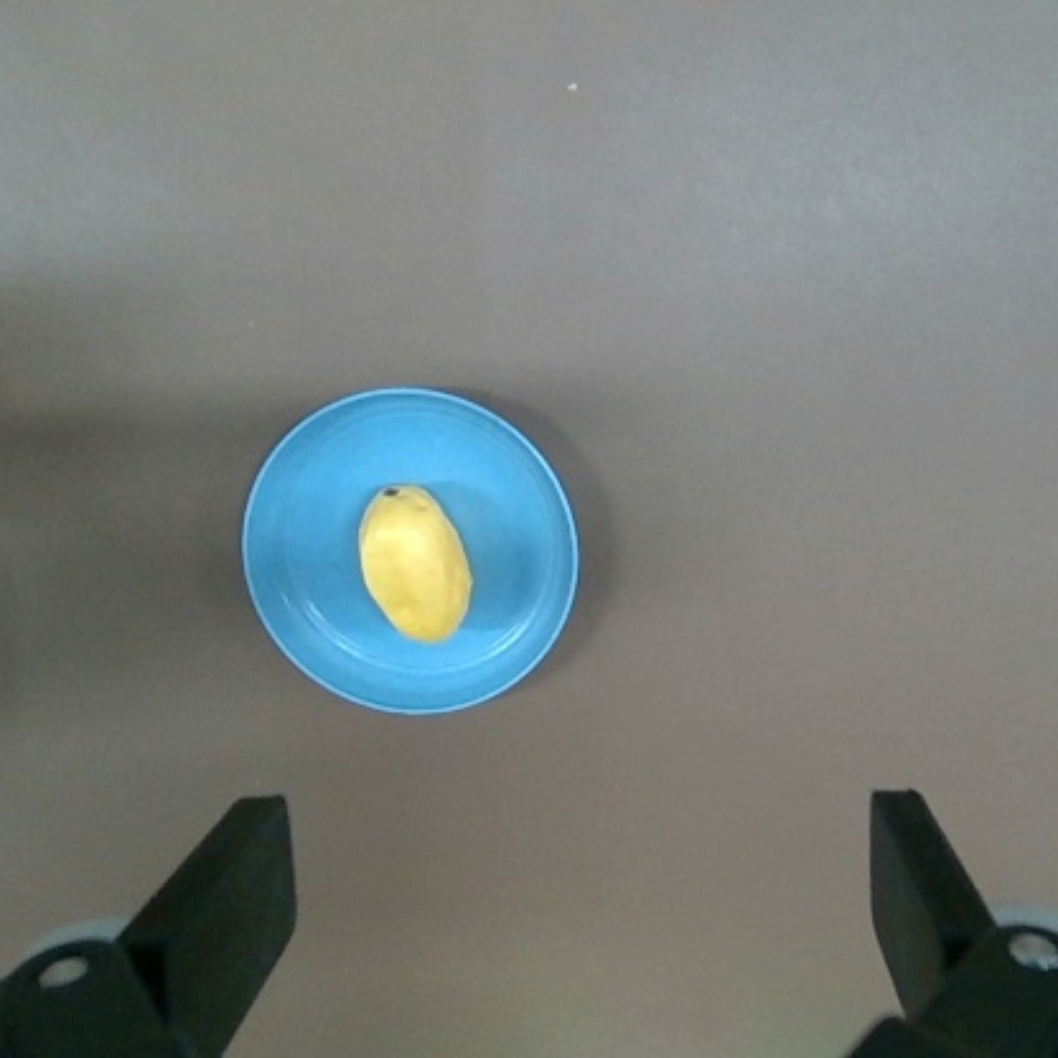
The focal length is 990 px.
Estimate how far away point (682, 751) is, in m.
0.611
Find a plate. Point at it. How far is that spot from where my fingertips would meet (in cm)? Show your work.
Where the fingertips would meet: at (582, 810), depth ≈ 16.4 cm
Plate: at (309, 601), depth ≈ 59.3 cm
Forward = object depth - fingertip depth = 59.3 - 16.4 = 42.9 cm
Right of the fingertips ≈ -19.3 cm
Down from the fingertips ≈ 3.1 cm
Straight-line distance = sqrt(forward^2 + right^2 + down^2) = sqrt(42.9^2 + (-19.3)^2 + 3.1^2) = 47.1 cm
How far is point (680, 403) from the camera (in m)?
0.575
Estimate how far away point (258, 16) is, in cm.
54.4
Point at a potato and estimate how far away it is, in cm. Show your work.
Location: (415, 565)
Opposite edges: (379, 495), (449, 636)
Size in pixels = sqrt((449 - 379)^2 + (636 - 495)^2) = 157 px
True size ≈ 8.7 cm
Depth = focal length * true size / size in pixels = 990 * 8.7 / 157 = 54.9 cm
